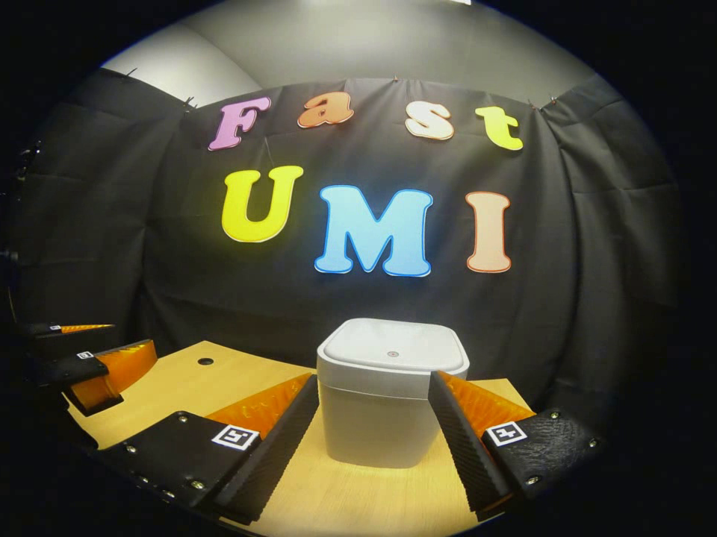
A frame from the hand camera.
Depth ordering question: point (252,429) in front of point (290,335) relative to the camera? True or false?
true
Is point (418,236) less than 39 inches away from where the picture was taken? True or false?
true
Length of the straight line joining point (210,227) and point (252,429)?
33.7 inches
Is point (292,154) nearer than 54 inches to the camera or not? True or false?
true
